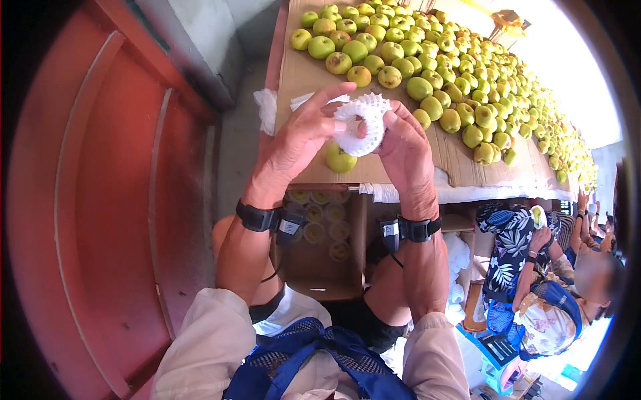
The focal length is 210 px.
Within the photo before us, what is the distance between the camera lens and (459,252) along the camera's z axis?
1.971 ft

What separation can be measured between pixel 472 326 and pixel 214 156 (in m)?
1.377

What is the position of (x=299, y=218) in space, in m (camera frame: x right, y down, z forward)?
(-0.026, 0.016, 0.287)

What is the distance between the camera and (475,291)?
618 mm

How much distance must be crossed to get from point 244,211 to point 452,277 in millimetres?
752

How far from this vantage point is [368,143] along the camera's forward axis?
23.2cm

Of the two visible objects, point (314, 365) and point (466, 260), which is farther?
point (466, 260)

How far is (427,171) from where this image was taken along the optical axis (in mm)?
238

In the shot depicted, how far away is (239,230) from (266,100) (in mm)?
309

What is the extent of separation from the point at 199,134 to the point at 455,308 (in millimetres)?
1224

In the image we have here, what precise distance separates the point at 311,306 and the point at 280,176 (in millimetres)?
403

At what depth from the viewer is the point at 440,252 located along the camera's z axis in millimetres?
291

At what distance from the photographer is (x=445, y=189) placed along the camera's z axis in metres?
0.430

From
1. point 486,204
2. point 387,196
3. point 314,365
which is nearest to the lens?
point 314,365

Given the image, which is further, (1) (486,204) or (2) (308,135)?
(1) (486,204)

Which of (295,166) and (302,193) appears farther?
(302,193)

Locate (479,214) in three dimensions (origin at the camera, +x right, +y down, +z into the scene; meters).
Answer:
(0.627, 0.030, 0.618)

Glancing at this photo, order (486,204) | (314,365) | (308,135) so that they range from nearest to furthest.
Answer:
(308,135)
(314,365)
(486,204)

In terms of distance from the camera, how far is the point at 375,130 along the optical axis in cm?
22.7

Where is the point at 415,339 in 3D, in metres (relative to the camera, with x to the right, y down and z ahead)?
(0.162, 0.223, 0.262)

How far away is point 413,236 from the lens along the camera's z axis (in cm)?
29.3

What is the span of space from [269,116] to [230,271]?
0.329 meters

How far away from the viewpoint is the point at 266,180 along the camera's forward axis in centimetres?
26.2
